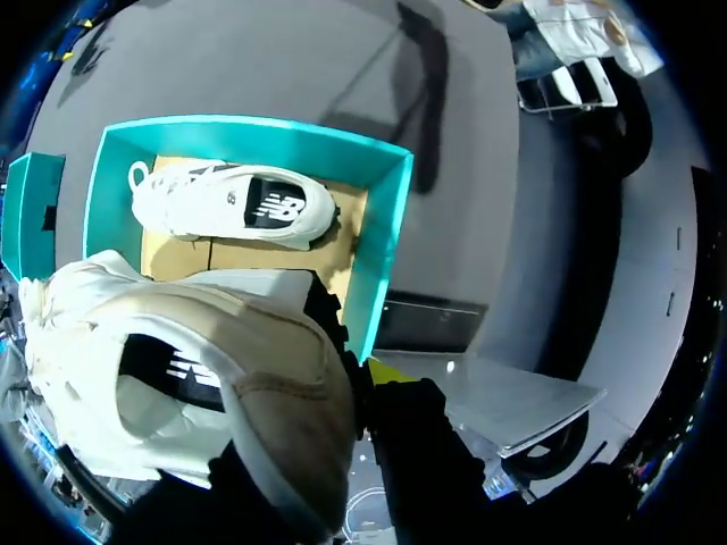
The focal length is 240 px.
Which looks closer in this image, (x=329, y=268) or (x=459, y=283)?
(x=329, y=268)

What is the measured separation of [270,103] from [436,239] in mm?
336

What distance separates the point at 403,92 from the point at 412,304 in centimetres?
35.5

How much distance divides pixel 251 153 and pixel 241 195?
0.258ft

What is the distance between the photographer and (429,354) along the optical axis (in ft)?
1.28

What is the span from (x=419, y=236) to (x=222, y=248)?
29.5 centimetres

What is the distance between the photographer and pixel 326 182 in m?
0.32

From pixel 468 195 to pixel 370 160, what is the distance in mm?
225

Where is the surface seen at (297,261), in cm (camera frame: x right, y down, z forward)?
(-7.8, -1.2, 32.9)

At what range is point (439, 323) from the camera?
1.286 ft

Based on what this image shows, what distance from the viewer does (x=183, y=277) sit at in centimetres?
30.5

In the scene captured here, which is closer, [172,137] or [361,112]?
[172,137]

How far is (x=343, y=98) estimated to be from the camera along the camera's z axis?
0.30 m

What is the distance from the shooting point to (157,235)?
28.5cm

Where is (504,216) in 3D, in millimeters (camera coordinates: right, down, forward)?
(284, -101, 379)

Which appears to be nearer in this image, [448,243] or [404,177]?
[404,177]

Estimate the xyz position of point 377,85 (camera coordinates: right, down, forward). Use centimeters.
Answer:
(3.9, -29.7, 30.3)

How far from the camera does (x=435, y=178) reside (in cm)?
34.6

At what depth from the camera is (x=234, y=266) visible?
12.45 inches

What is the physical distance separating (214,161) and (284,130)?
0.565 feet

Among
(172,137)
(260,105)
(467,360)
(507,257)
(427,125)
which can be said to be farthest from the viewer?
(507,257)

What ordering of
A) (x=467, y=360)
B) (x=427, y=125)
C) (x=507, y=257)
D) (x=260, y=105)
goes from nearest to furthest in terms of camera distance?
(x=260, y=105)
(x=427, y=125)
(x=467, y=360)
(x=507, y=257)

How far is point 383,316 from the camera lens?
373mm
